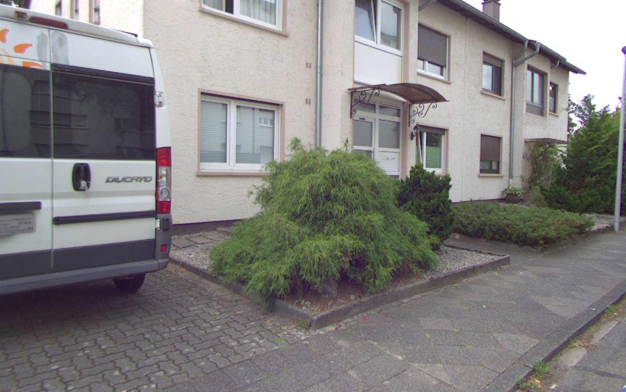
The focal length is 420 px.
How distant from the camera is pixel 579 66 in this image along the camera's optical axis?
1976 centimetres

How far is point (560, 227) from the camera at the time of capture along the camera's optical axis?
7829 mm

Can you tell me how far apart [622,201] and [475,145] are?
441 centimetres

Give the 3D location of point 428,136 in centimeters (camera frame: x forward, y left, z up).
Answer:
(1468, -399, 199)

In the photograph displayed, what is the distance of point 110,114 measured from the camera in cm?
356

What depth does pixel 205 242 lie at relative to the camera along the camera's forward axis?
22.0 ft

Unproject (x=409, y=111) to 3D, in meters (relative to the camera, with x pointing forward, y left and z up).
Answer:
(10.37, -2.38, 2.00)

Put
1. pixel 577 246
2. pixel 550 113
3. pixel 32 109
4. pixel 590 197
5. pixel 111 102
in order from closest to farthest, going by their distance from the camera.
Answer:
pixel 32 109 < pixel 111 102 < pixel 577 246 < pixel 590 197 < pixel 550 113

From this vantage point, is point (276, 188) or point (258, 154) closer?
point (276, 188)

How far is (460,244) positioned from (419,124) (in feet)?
16.6

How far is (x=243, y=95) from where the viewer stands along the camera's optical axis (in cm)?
781

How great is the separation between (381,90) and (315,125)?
1.81 metres

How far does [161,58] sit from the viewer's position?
152 inches

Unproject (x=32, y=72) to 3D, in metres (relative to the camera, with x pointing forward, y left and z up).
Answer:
(3.12, 2.15, 0.91)

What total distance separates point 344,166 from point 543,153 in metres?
14.1

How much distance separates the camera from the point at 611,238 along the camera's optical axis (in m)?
9.56

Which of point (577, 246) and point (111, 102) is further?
point (577, 246)

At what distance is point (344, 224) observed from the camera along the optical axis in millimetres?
4414

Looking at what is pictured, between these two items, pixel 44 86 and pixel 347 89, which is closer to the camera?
pixel 44 86

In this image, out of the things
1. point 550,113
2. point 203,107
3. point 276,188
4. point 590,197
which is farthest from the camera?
point 550,113

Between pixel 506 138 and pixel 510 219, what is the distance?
9126mm

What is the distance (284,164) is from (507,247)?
15.9 ft

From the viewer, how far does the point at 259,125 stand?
27.4ft
